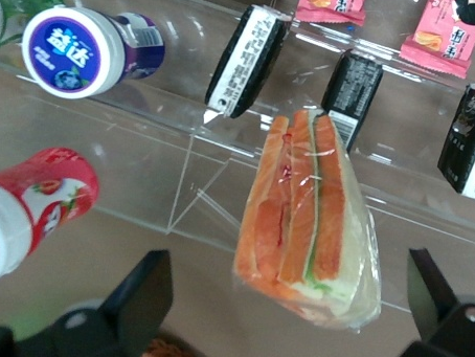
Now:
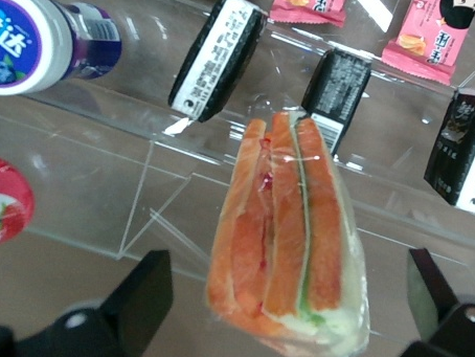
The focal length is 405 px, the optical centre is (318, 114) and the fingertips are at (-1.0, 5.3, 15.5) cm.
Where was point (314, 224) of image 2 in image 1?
[322, 210]
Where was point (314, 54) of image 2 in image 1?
[335, 53]
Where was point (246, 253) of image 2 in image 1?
[266, 233]
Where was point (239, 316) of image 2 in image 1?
[261, 282]
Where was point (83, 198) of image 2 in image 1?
[137, 181]
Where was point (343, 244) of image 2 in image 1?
[346, 227]
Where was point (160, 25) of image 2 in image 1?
[197, 25]
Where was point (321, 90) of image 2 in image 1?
[338, 89]
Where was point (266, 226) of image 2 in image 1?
[283, 211]
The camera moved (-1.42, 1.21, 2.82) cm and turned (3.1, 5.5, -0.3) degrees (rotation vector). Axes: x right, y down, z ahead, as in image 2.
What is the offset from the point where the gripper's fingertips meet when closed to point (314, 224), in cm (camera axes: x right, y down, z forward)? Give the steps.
Same point in image 1: (322, 210)
Lens distortion: small
Without the rotation = (322, 210) rotated by (-3.1, -5.5, 0.3) degrees = (282, 234)
Disparity in x = 282 − 314 = -32 px
Pixels from centre = 282 − 318 = -36 px
Depth = (focal length × move right − pixels from centre × move ahead) / disparity = (405 × (-1.42) − (-36) × 2.82) / (-32) = (-575.1 − (-101.52)) / (-32) = -473.58 / (-32) = 14.8 cm
Right of the camera = (x − centre x) × depth / focal length = (314 − 318) × 14.8 / 405 = -0.1 cm
Down from the camera = (y − centre y) × depth / focal length = (224 − 114) × 14.8 / 405 = 4.0 cm
From the fingertips = (right, down, depth) − fingertips = (-0.1, 4.0, 14.8) − (-1.0, 5.3, 15.5) = (0.9, -1.3, -0.7) cm
Is that point where the fingertips would close? maybe
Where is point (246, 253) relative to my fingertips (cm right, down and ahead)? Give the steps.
Same point in image 1: (266, 233)
Lens distortion: small
Without the rotation = (266, 233) rotated by (-3.1, -5.5, 0.3) degrees = (224, 259)
Disparity in x = 224 − 246 = -22 px
Pixels from centre = 224 − 318 = -94 px
Depth = (focal length × move right − pixels from centre × move ahead) / disparity = (405 × (-1.42) − (-94) × 2.82) / (-22) = (-575.1 − (-265.08)) / (-22) = -310.02 / (-22) = 14.1 cm
Right of the camera = (x − centre x) × depth / focal length = (246 − 318) × 14.1 / 405 = -2.5 cm
Down from the camera = (y − centre y) × depth / focal length = (253 − 114) × 14.1 / 405 = 4.8 cm
From the fingertips = (right, down, depth) − fingertips = (-2.5, 4.8, 14.1) − (-1.0, 5.3, 15.5) = (-1.5, -0.5, -1.4) cm
Is that point where the fingertips would close? yes
